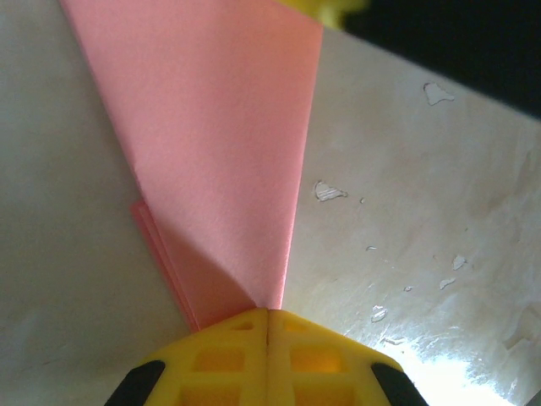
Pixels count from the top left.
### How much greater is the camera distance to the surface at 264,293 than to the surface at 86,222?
0.022m

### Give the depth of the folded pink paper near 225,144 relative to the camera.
0.075m

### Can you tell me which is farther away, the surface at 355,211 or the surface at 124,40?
The surface at 355,211

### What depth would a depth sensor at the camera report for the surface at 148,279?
0.076m

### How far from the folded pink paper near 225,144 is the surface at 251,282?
0.036m

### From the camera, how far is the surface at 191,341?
0.072m

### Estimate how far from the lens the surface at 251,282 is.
0.086m

